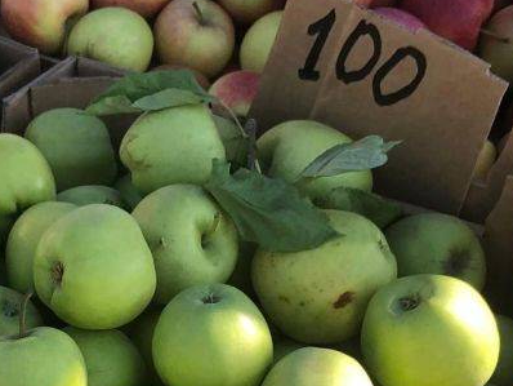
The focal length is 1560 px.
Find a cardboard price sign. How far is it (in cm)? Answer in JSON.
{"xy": [380, 91], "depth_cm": 100.9}
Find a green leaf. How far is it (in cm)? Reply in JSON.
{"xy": [268, 209], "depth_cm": 92.0}
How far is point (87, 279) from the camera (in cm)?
86.7
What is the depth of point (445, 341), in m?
0.86
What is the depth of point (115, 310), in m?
0.88
